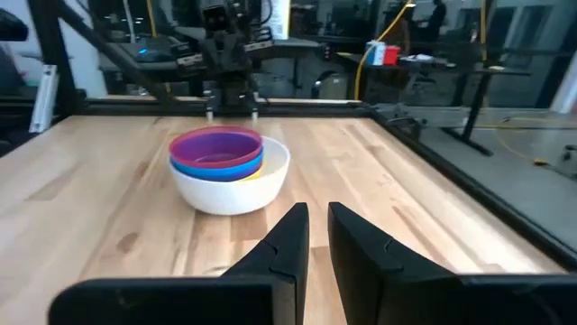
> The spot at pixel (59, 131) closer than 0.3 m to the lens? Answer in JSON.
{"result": false}
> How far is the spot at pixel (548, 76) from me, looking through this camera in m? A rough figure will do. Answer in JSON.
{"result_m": 4.3}
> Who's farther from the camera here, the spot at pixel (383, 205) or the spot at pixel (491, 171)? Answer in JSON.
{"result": "spot at pixel (491, 171)"}
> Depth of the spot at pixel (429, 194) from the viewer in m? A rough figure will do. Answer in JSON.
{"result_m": 0.5}
